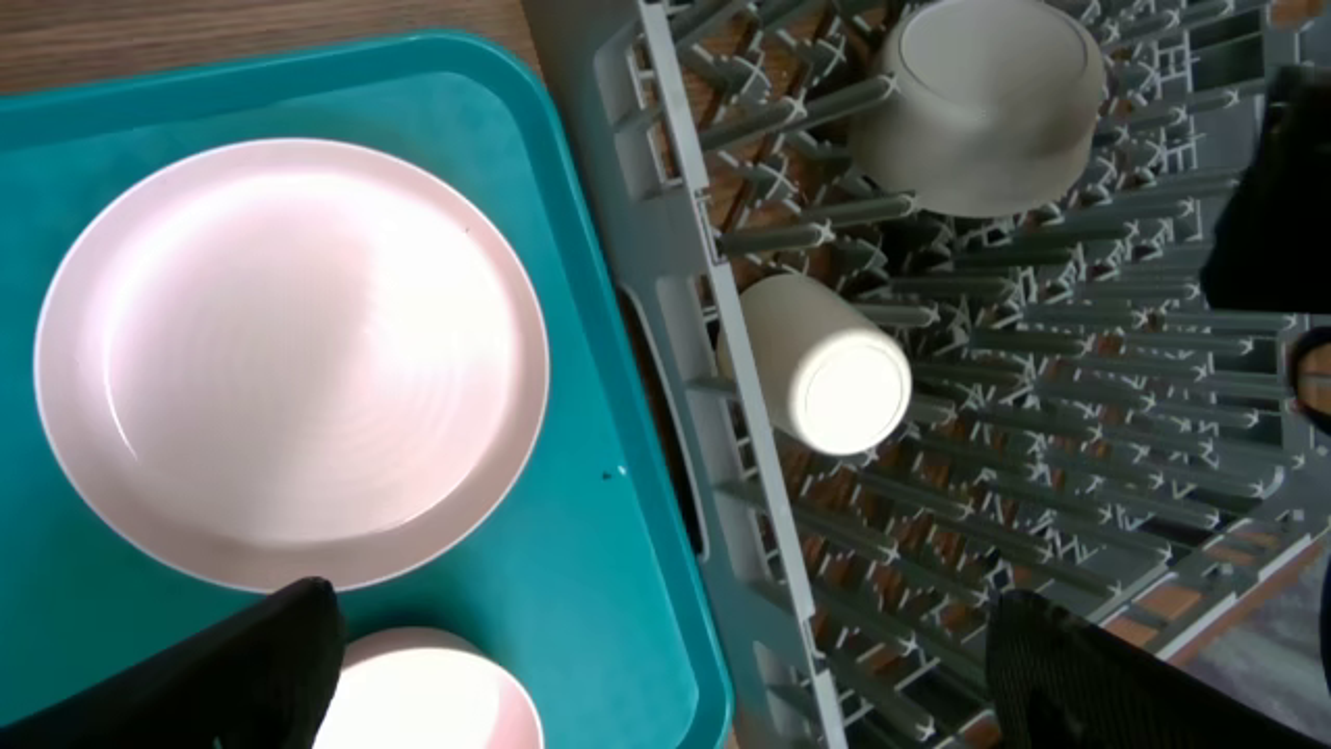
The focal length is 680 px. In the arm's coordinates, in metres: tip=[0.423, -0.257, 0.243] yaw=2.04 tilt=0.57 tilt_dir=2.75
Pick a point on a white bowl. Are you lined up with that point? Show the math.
White bowl: at (294, 356)
Where the gripper would land: (438, 402)
Offset right in the picture ≈ -0.058 m
Offset up in the picture ≈ 0.023 m
Picture right, in the arm's axes = (cos(yaw), sin(yaw)) = (cos(2.04), sin(2.04)) = (-0.452, 0.892)
Picture up, in the arm's axes = (-sin(yaw), cos(yaw)) = (-0.892, -0.452)
Move = offset right × picture right + offset up × picture up = -0.058 × (-0.452, 0.892) + 0.023 × (-0.892, -0.452) = (0.006, -0.062) m
New position = tip + move = (0.423, -0.257) + (0.006, -0.062) = (0.429, -0.319) m
Length of the move = √(0.006² + (-0.062)²) = 0.062 m
Lined up (within 0.02 m)? 0.062 ≥ 0.02, so no
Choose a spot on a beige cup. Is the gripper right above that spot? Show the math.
Beige cup: at (834, 367)
Where the gripper would land: (438, 402)
Offset right in the picture ≈ 0.144 m
Offset up in the picture ≈ 0.021 m
Picture right, in the arm's axes = (cos(yaw), sin(yaw)) = (cos(2.04), sin(2.04)) = (-0.452, 0.892)
Picture up, in the arm's axes = (-sin(yaw), cos(yaw)) = (-0.892, -0.452)
Move = offset right × picture right + offset up × picture up = 0.144 × (-0.452, 0.892) + 0.021 × (-0.892, -0.452) = (-0.084, 0.119) m
New position = tip + move = (0.423, -0.257) + (-0.084, 0.119) = (0.339, -0.138) m
Length of the move = √((-0.084)² + 0.119²) = 0.146 m
Lined up (within 0.02 m)? 0.146 ≥ 0.02, so no
